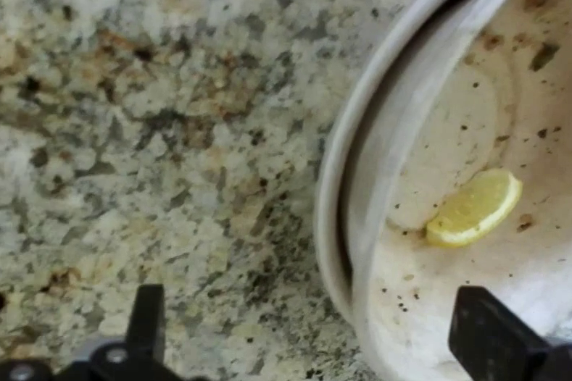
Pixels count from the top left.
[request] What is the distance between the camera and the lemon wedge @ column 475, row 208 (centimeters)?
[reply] 27.8 centimeters
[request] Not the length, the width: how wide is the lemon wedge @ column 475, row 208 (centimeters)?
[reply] 2.9 centimeters
